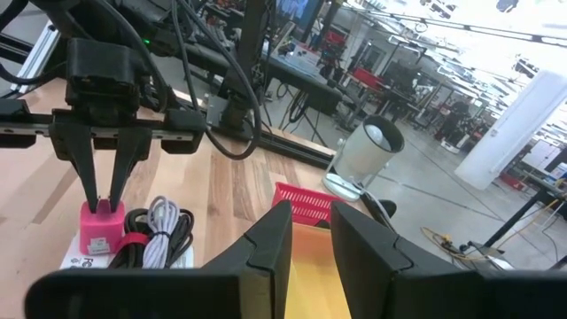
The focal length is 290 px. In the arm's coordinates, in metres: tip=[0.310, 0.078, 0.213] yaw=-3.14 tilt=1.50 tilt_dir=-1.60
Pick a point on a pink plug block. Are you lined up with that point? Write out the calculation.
Pink plug block: at (101, 224)
Going straight down, the gripper lands: below the picture
Offset right in the picture ≈ -0.111 m
Offset up in the picture ≈ 0.113 m
Picture right, in the arm's axes = (cos(yaw), sin(yaw)) = (cos(-3.14), sin(-3.14)) = (-1.000, -0.002)
Picture up, in the arm's axes = (-sin(yaw), cos(yaw)) = (0.002, -1.000)
Move = offset right * picture right + offset up * picture up = -0.111 * (-1.000, -0.002) + 0.113 * (0.002, -1.000) = (0.111, -0.113) m
New position = tip + move = (0.310, 0.078) + (0.111, -0.113) = (0.421, -0.035) m
Distance to move = sqrt(0.111^2 + (-0.113)^2) = 0.158 m
Lined up (within 0.02 m)? 0.158 >= 0.02, so no
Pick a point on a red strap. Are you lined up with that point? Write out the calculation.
Red strap: at (133, 237)
Going straight down, the gripper lands: below the picture
Offset right in the picture ≈ -0.083 m
Offset up in the picture ≈ 0.121 m
Picture right, in the arm's axes = (cos(yaw), sin(yaw)) = (cos(-3.14), sin(-3.14)) = (-1.000, -0.002)
Picture up, in the arm's axes = (-sin(yaw), cos(yaw)) = (0.002, -1.000)
Move = offset right * picture right + offset up * picture up = -0.083 * (-1.000, -0.002) + 0.121 * (0.002, -1.000) = (0.083, -0.121) m
New position = tip + move = (0.310, 0.078) + (0.083, -0.121) = (0.393, -0.043) m
Distance to move = sqrt(0.083^2 + (-0.121)^2) = 0.147 m
Lined up (within 0.02 m)? 0.147 >= 0.02, so no
